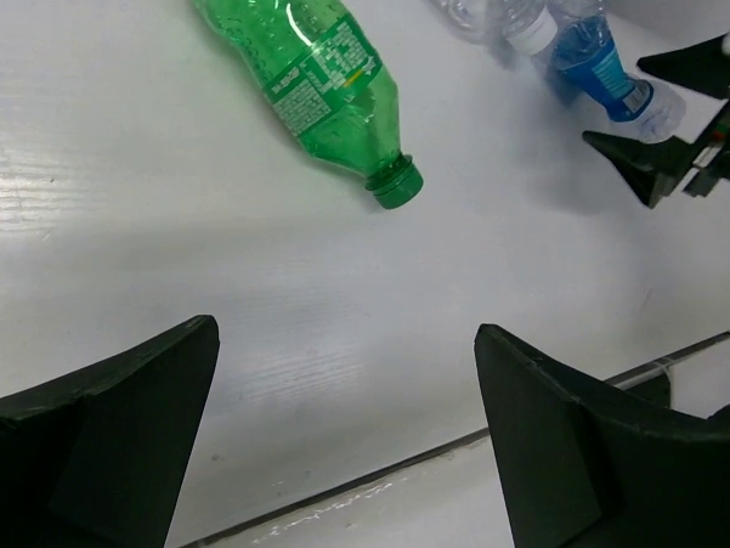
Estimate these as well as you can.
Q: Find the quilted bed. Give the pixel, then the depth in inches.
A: not in view
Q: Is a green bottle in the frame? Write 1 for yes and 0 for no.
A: 1
